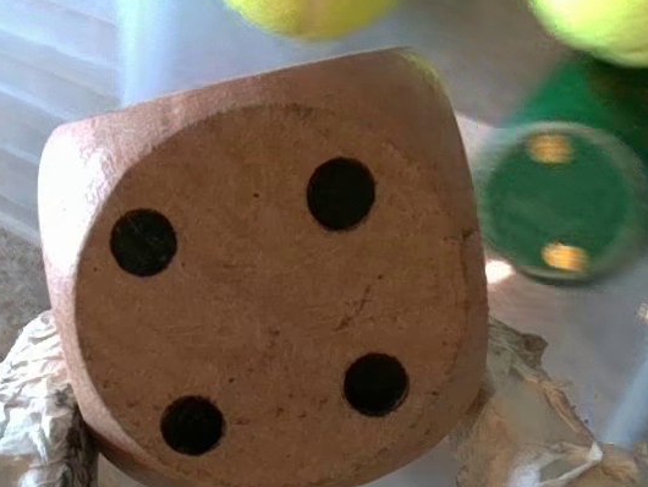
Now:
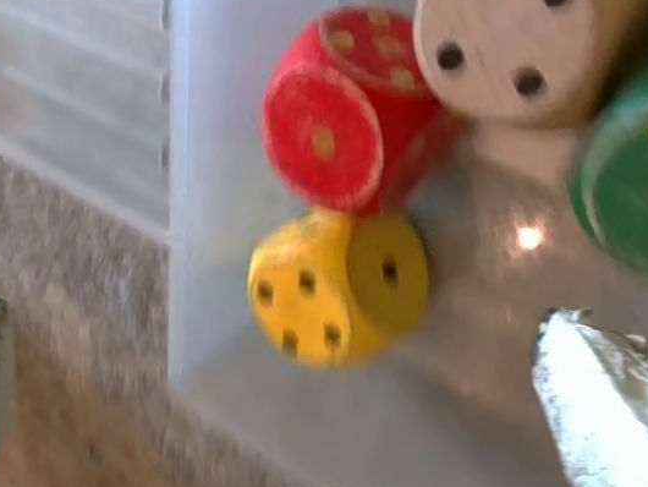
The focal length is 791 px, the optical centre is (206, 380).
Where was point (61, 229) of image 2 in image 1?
[30, 279]
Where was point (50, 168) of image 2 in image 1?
[18, 216]
